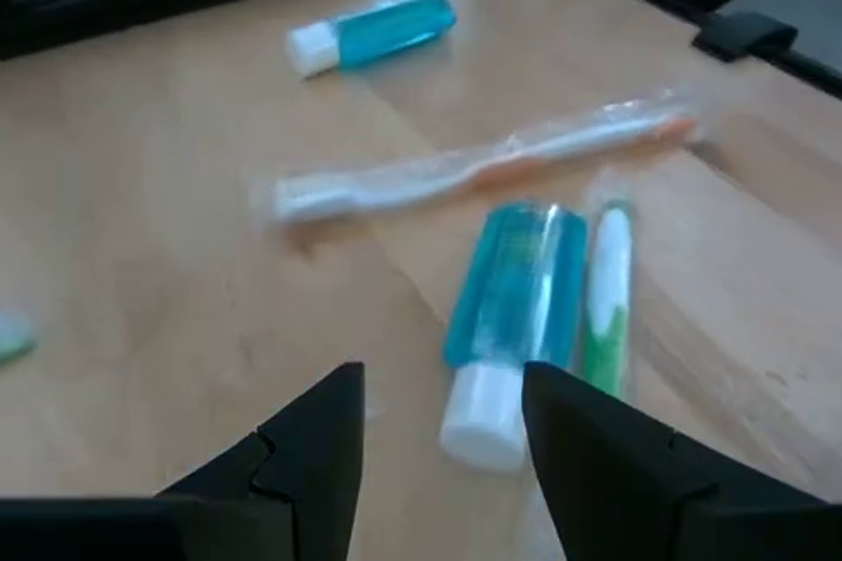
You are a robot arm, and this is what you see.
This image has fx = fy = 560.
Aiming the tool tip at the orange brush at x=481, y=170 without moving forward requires 0.026m right and 0.022m up.
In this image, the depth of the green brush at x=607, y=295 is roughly 0.178m.
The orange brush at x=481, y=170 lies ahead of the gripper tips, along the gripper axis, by 0.130m.
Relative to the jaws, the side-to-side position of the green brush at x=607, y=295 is 0.060m right.
